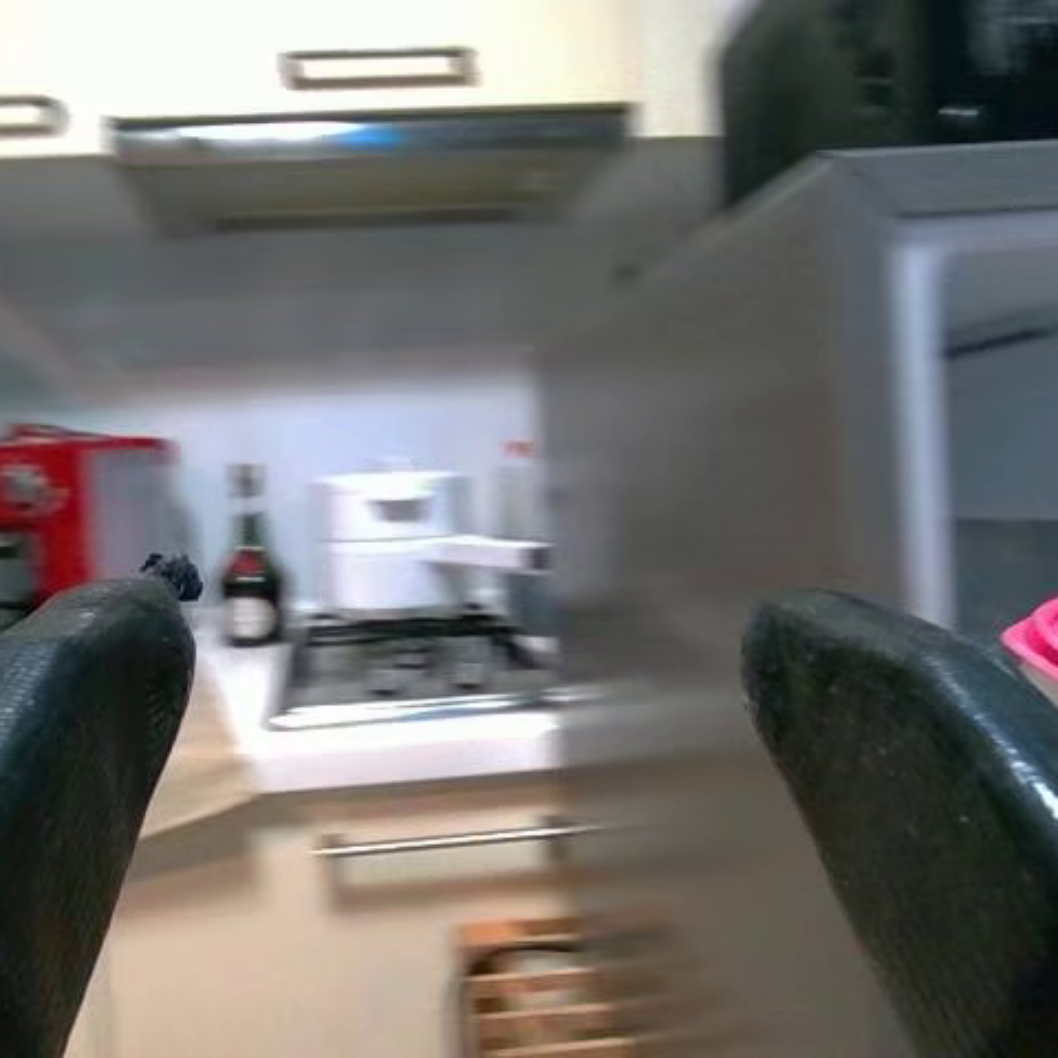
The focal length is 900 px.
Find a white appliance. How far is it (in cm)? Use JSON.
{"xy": [400, 549], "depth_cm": 100.5}
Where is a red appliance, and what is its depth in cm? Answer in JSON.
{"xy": [91, 497], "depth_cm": 99.8}
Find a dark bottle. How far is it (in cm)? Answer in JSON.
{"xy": [252, 583], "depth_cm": 113.5}
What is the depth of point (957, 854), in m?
0.07
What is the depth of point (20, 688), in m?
0.07
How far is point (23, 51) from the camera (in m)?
0.91
